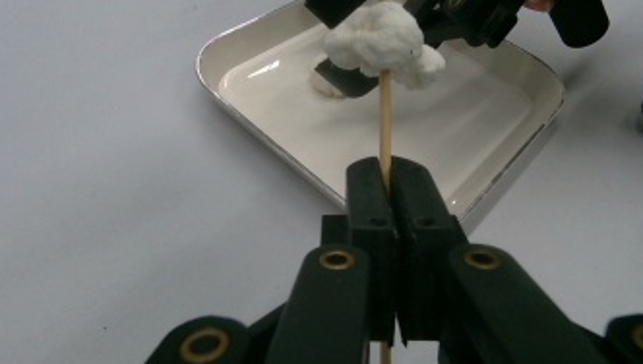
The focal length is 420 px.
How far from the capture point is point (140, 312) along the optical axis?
150mm

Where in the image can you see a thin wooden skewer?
(384, 121)

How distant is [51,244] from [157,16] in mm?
154

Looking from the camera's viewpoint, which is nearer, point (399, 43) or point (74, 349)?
point (399, 43)

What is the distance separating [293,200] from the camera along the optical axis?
18.2cm

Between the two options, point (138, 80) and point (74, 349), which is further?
point (138, 80)

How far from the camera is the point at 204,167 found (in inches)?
7.46

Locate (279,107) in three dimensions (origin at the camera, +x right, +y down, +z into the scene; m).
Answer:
(-0.021, -0.038, 0.212)

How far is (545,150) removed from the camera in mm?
211

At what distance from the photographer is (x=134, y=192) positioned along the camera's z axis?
179mm

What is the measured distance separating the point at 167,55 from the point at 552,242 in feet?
0.710

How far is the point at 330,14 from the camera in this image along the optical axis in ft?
0.753

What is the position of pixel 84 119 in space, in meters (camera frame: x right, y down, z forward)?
(-0.112, -0.030, 0.202)

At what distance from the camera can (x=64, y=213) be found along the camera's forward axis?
0.172 metres

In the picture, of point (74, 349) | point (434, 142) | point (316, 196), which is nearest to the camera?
point (74, 349)

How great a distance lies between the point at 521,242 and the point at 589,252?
0.030 metres

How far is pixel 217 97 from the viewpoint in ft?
0.624
